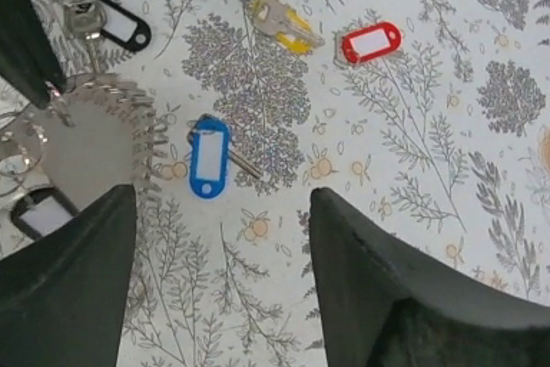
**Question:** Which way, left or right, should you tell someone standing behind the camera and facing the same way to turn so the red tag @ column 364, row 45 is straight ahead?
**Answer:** right

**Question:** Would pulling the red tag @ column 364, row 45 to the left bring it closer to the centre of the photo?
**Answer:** yes

